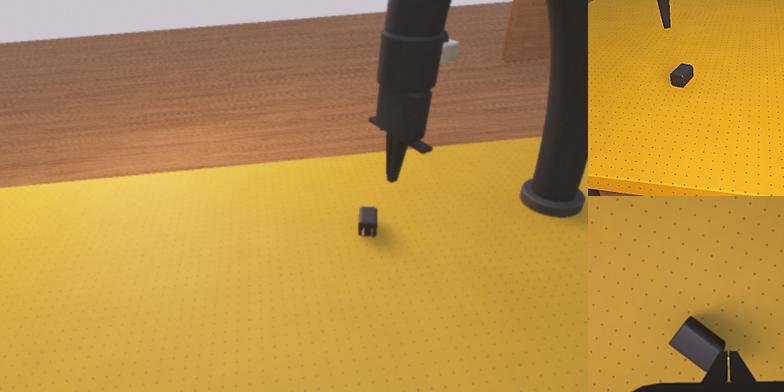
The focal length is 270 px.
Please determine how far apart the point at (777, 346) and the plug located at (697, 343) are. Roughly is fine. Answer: Around 77 mm
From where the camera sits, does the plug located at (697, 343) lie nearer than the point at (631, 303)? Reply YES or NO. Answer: YES
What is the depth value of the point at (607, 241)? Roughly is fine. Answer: Around 266 mm
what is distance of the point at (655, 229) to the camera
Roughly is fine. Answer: Around 256 mm
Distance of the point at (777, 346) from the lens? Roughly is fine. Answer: Around 247 mm
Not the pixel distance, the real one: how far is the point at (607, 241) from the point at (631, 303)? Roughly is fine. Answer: Around 63 mm
